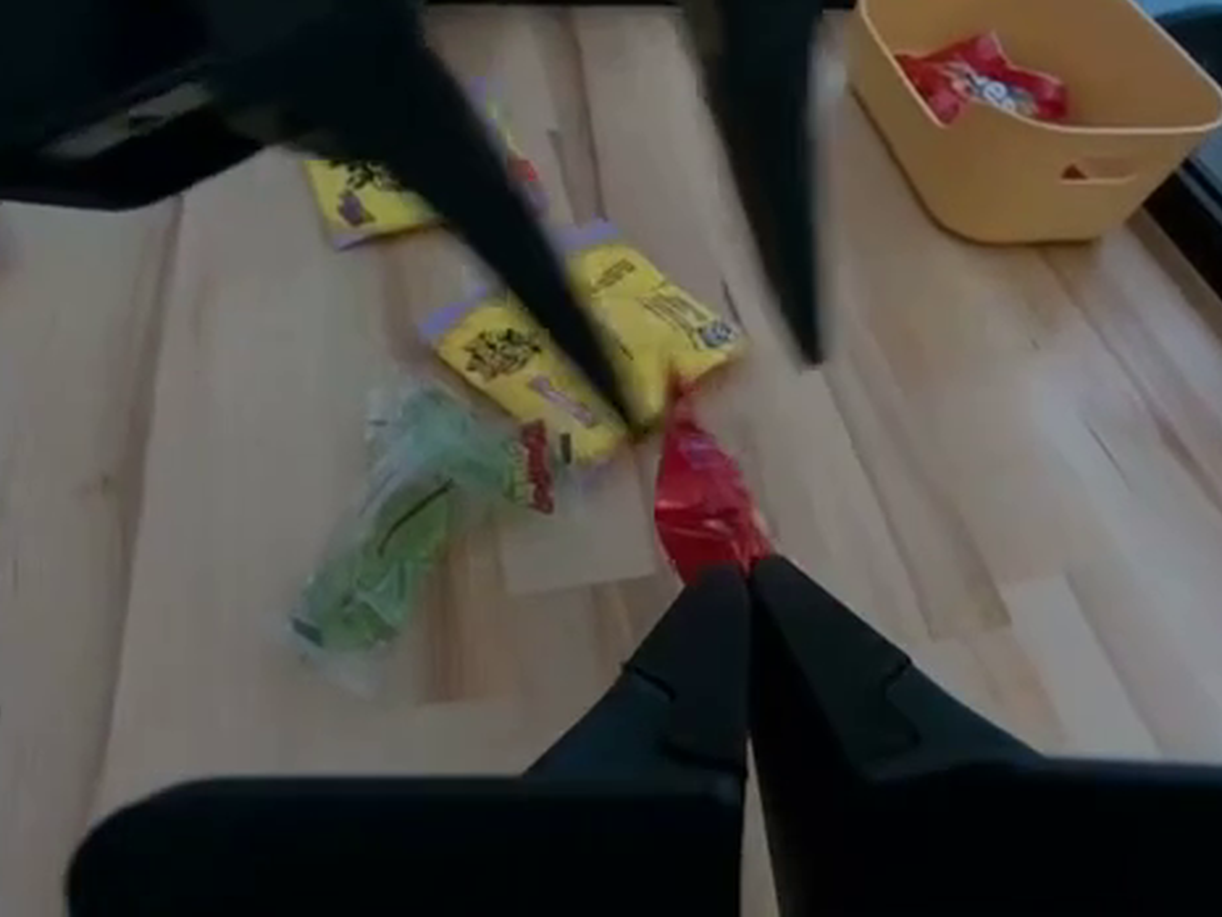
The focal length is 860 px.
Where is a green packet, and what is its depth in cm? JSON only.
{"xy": [455, 469], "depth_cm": 21.7}
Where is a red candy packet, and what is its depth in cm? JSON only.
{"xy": [713, 534], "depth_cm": 11.5}
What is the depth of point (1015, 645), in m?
0.23
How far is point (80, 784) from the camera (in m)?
0.18
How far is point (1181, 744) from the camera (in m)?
0.22
